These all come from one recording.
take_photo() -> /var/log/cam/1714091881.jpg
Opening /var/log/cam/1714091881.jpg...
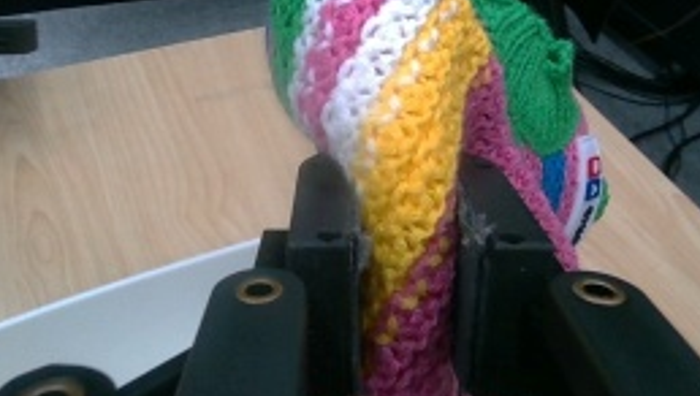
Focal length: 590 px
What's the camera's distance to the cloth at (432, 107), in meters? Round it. About 0.08 meters.
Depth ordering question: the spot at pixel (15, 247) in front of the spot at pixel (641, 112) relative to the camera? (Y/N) Y.
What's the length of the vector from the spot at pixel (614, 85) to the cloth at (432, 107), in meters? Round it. Roughly 1.70 meters.
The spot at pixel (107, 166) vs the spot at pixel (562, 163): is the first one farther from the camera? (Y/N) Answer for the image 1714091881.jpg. Y.
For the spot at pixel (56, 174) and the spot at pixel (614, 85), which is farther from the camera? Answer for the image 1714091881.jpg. Looks like the spot at pixel (614, 85).
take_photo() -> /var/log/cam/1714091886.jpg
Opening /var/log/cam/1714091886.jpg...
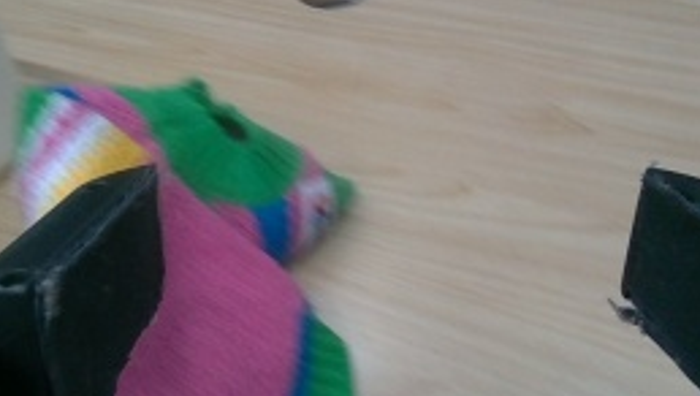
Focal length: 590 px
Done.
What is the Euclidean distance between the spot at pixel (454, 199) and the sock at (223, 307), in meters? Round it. They're about 0.12 meters apart.
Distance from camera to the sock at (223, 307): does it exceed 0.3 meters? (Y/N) N.
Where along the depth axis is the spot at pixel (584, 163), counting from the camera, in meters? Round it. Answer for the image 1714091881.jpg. Its depth is about 0.15 meters.
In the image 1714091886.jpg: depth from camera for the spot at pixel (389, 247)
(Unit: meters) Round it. About 0.25 meters.
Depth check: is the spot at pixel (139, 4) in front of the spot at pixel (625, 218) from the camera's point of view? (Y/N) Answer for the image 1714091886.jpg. N.
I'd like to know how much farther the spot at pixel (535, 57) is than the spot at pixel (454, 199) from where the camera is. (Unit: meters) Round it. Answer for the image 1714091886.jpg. Approximately 0.08 meters.
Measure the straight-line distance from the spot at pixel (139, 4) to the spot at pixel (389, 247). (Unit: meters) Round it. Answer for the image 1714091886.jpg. The distance is about 0.30 meters.
